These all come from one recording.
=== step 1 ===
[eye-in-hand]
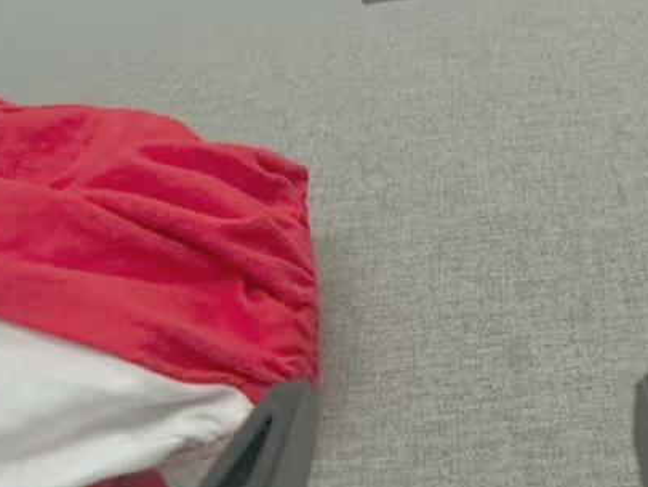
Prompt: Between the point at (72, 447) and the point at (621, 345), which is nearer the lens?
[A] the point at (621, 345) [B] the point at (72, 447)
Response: B

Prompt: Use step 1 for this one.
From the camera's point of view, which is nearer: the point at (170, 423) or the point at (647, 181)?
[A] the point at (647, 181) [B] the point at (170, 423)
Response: B

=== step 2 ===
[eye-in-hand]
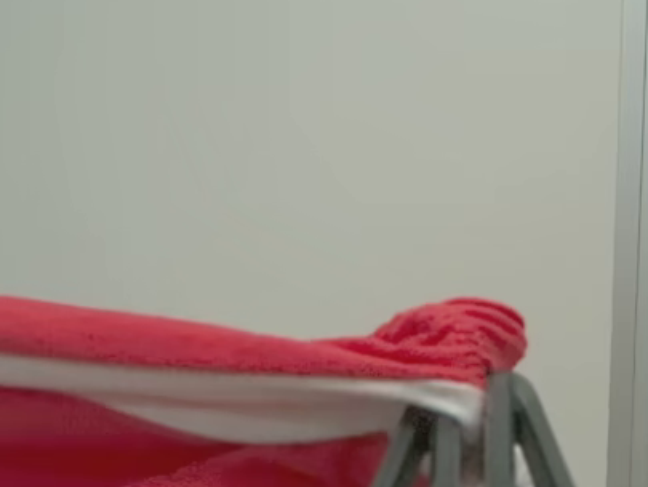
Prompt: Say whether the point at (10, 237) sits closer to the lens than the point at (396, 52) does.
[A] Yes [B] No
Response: B

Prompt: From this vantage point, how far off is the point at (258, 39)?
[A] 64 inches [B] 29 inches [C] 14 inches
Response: B

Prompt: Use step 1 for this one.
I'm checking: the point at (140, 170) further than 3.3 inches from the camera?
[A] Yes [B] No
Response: A

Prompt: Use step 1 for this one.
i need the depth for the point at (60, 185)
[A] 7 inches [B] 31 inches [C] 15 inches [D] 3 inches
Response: A

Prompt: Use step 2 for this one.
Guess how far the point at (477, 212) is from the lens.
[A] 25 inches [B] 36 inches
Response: A

